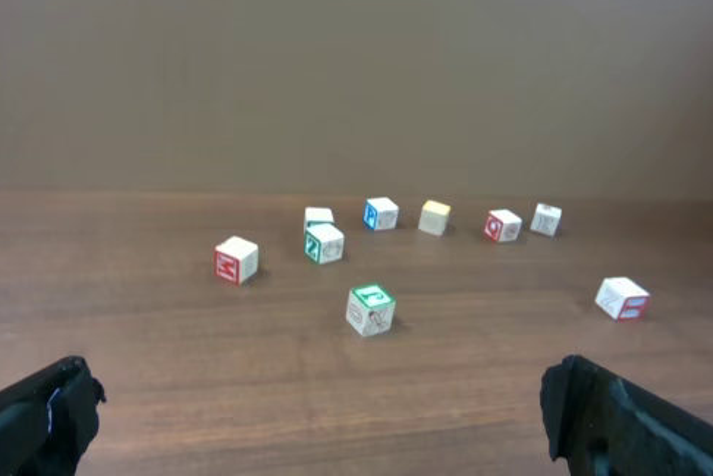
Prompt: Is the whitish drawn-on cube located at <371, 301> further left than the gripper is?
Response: No

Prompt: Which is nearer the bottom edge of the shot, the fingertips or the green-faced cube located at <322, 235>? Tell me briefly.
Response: The fingertips are nearer the bottom of the shot than the green-faced cube located at <322, 235>.

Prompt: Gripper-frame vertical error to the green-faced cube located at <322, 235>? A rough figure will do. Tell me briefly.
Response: The gripper should go 7 inches down.

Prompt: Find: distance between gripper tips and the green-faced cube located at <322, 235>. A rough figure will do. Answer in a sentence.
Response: The gap from the gripper tips to the green-faced cube located at <322, 235> is around 16 inches.

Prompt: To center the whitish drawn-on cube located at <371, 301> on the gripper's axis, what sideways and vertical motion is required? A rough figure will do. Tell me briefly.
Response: Shift 1 inch right and 7 inches down.

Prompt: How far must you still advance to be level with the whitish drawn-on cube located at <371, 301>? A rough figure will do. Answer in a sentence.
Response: In the pointing direction, the distance still to close between the jaws and the whitish drawn-on cube located at <371, 301> is 10 inches.

